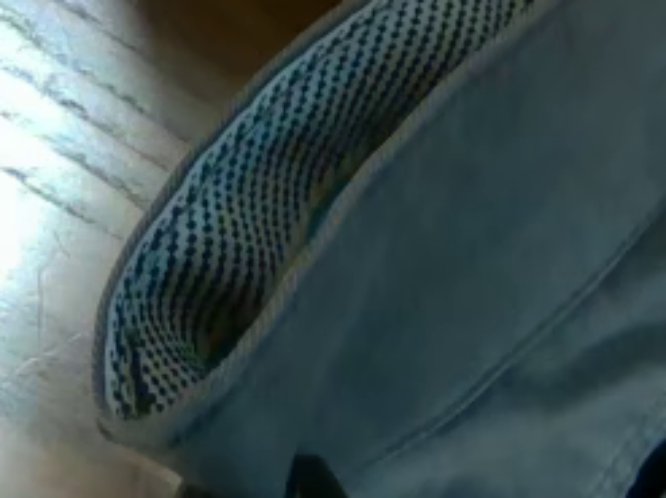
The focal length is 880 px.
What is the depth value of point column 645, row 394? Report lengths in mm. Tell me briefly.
It's 191 millimeters away.
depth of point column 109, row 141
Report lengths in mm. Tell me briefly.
I'd estimate 145 millimeters.
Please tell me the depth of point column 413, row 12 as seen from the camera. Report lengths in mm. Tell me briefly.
About 128 millimeters from the camera.
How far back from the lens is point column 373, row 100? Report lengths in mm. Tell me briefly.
Around 128 millimeters.
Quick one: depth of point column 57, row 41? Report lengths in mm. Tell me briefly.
It's roughly 136 millimeters from the lens.
